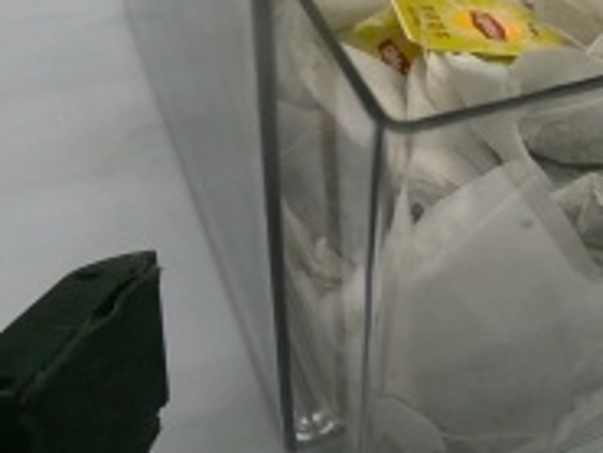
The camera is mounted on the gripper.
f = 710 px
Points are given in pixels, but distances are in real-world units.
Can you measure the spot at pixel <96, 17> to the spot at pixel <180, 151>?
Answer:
~8.7 cm.
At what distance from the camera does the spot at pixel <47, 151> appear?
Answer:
~21.4 cm.
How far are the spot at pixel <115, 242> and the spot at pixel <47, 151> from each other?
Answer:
~4.4 cm.
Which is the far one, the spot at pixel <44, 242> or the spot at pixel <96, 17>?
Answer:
The spot at pixel <96, 17>.
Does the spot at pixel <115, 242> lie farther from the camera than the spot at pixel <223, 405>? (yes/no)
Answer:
Yes.
